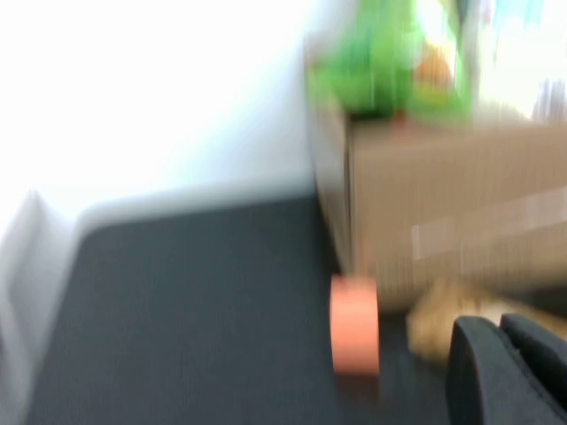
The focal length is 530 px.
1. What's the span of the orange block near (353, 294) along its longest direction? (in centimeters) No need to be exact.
roughly 8 centimeters
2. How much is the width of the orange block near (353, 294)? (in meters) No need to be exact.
roughly 0.03 meters
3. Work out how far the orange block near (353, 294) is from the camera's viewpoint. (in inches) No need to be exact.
roughly 18 inches
